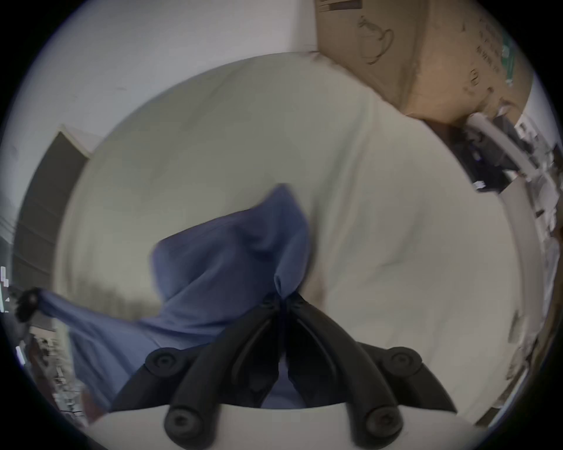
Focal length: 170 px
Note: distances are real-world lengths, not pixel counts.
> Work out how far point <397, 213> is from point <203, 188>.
Close to 0.193 metres.
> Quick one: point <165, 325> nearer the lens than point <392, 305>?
No
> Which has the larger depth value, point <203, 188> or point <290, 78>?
I think point <290, 78>.
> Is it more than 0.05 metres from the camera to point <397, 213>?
Yes
